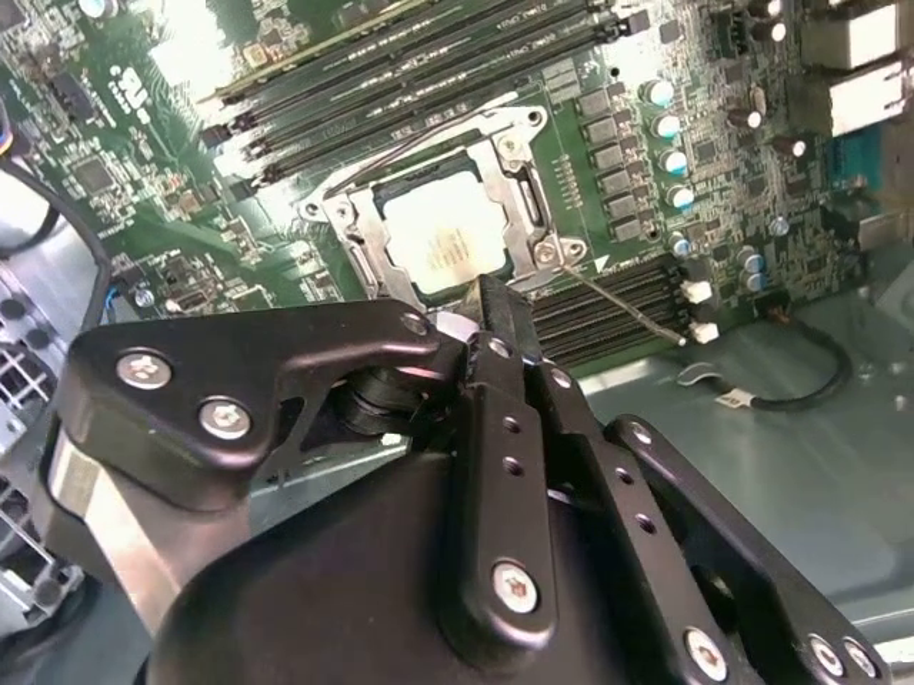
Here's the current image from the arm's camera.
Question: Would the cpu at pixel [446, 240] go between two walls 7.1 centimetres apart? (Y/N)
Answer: Y

